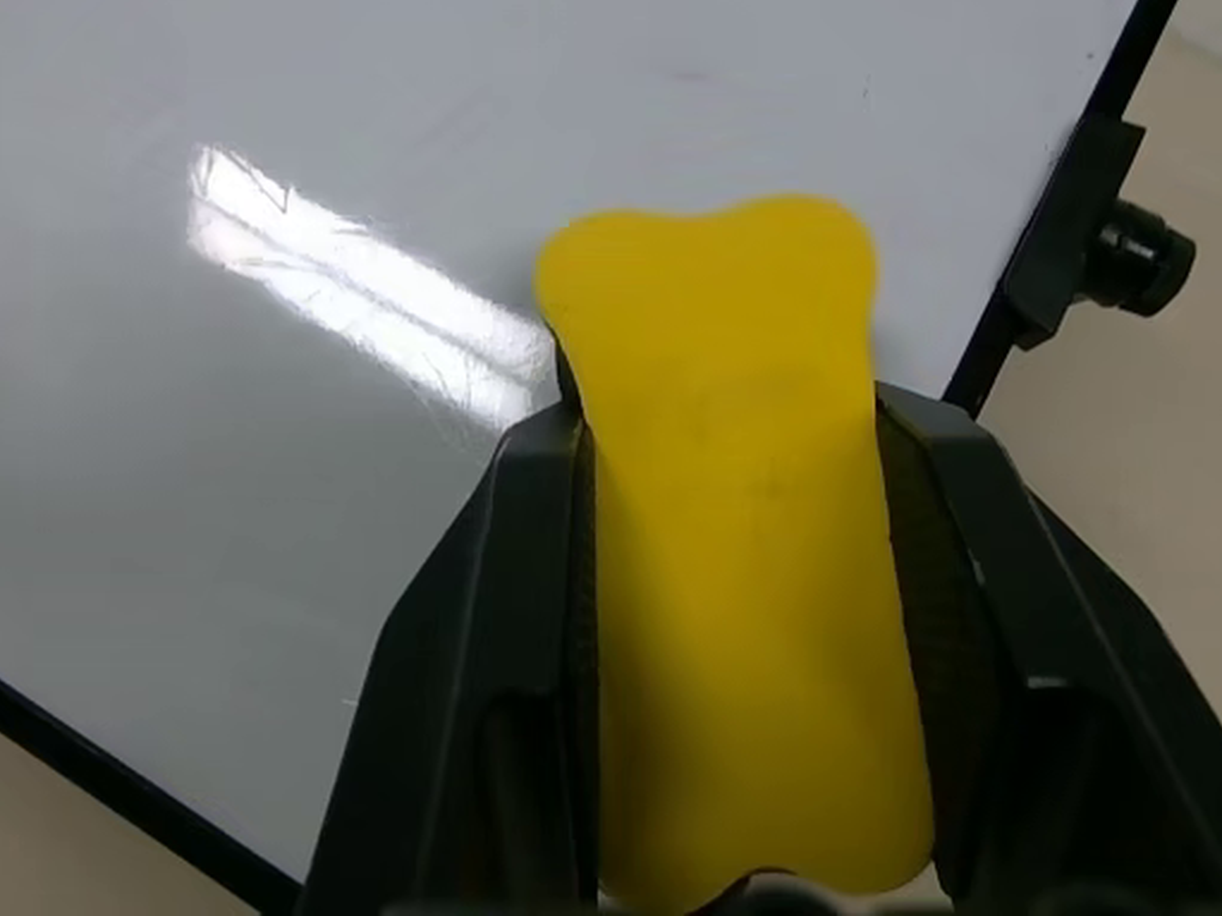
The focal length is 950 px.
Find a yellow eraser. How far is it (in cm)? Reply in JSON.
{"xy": [759, 730], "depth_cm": 8.1}
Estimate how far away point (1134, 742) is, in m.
0.06
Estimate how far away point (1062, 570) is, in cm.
6.9
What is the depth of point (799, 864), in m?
0.08
